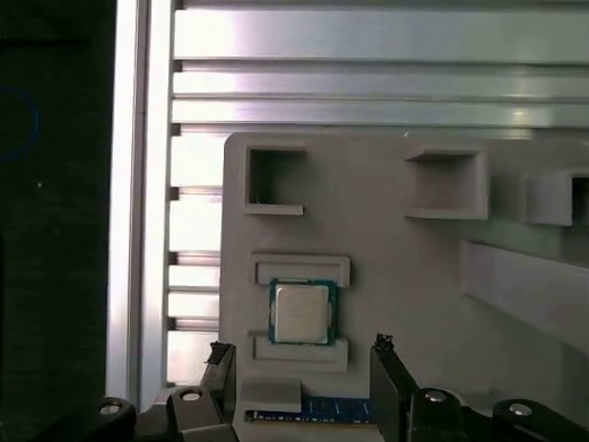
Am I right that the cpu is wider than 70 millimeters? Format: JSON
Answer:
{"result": false}
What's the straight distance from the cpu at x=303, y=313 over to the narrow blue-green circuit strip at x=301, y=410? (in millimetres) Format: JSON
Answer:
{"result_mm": 53}
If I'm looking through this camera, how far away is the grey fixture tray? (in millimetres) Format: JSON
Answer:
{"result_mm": 264}
